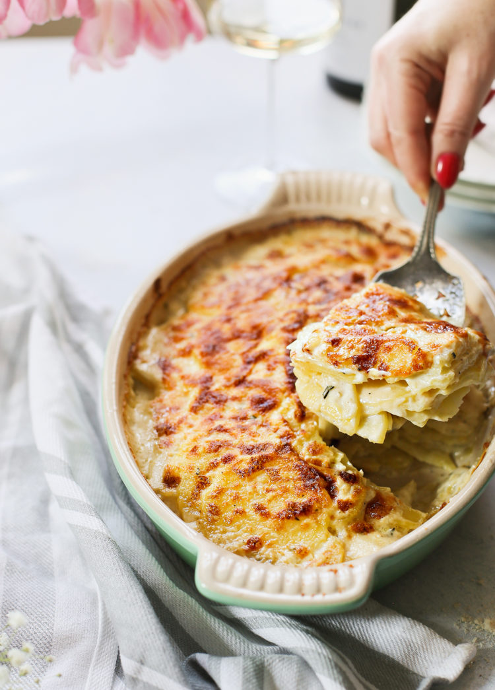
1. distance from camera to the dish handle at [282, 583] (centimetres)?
About 48.1 centimetres
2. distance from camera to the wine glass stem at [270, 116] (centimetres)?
About 82.8 centimetres
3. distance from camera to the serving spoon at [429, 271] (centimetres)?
About 62.8 centimetres
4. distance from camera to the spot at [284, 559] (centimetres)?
About 51.0 centimetres
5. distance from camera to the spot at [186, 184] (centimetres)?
About 84.8 centimetres
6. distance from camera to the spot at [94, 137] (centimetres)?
About 89.8 centimetres
